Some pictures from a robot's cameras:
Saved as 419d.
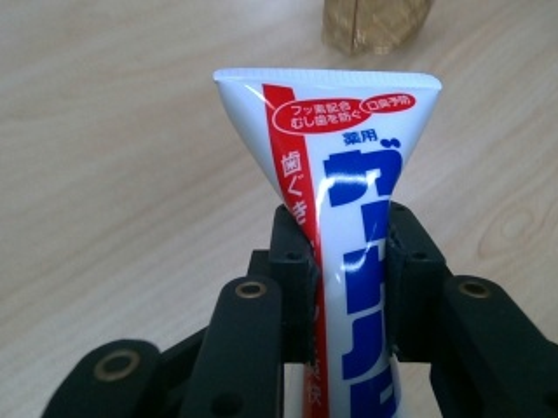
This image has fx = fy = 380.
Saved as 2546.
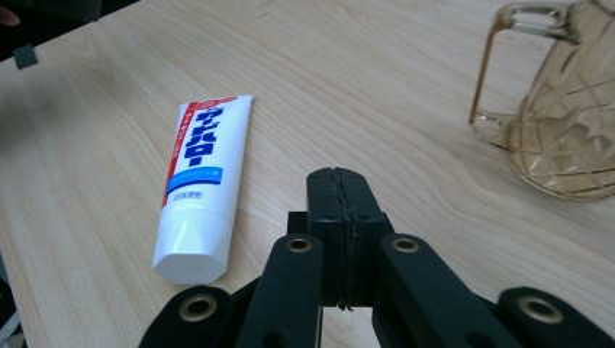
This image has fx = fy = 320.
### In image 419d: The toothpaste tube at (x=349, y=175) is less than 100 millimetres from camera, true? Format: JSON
{"value": true}

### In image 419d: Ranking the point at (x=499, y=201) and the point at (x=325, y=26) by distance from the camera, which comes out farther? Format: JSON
{"value": "point at (x=325, y=26)"}

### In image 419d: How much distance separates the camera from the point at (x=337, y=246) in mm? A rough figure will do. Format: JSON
{"value_mm": 86}

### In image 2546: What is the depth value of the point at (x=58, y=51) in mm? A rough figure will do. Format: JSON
{"value_mm": 353}

